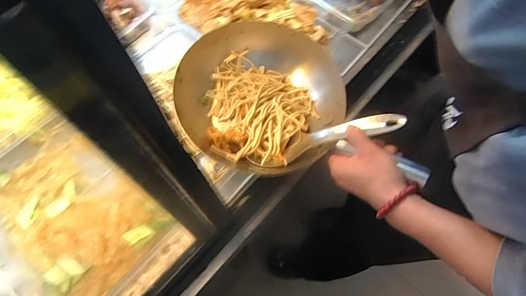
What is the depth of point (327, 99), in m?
0.422
